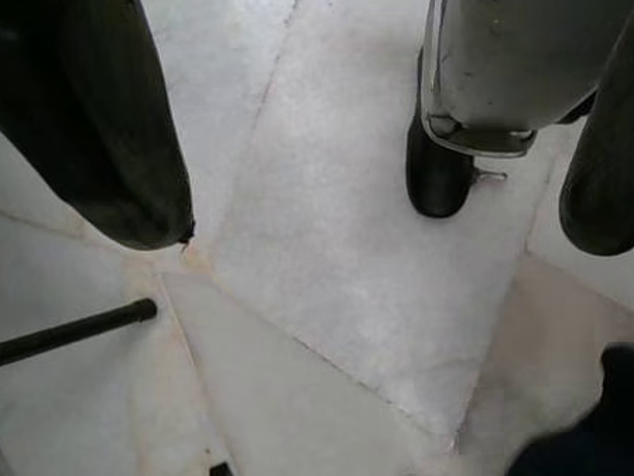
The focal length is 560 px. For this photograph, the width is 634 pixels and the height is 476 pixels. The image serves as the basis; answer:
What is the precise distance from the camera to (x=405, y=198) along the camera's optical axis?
0.59 m

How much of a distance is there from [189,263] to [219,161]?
0.367 ft

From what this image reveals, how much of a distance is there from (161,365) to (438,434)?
30.4 centimetres

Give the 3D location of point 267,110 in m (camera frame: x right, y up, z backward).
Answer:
(-0.051, 0.132, -0.609)

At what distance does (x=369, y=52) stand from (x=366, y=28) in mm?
25

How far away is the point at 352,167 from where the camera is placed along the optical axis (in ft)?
1.96

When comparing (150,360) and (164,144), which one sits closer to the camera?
(164,144)

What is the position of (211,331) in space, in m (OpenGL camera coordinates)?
(-0.112, -0.100, -0.604)

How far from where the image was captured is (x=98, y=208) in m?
0.08

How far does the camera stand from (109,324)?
563 mm

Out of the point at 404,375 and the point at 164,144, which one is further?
the point at 404,375

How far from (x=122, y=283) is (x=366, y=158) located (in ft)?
0.96

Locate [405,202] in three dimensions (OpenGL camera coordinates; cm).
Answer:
(9.3, 3.6, -59.0)

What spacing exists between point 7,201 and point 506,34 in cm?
60.1

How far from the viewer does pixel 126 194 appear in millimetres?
80

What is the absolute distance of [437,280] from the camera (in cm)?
58.2

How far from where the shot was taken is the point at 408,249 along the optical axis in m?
0.59

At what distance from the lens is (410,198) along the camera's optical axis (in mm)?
584

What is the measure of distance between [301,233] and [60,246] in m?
0.26

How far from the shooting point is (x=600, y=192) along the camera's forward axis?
0.09 m

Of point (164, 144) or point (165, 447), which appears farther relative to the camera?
point (165, 447)
